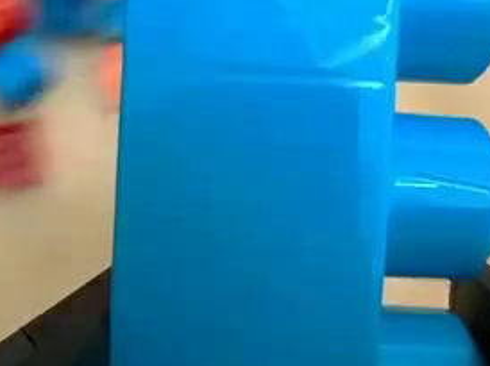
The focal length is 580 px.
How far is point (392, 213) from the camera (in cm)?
8.0
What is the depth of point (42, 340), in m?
0.07
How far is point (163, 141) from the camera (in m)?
0.08
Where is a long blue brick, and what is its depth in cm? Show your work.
Pixel: (261, 163)
Edges: (119, 172), (391, 184)
Span in the image = sqrt((391 - 119)**2 + (184 - 172)**2) = 272 px
Real span ~ 3.6 cm
Distance from the camera = focal length * real span / span in the image = 580 * 3.6 / 272 = 7.7 cm
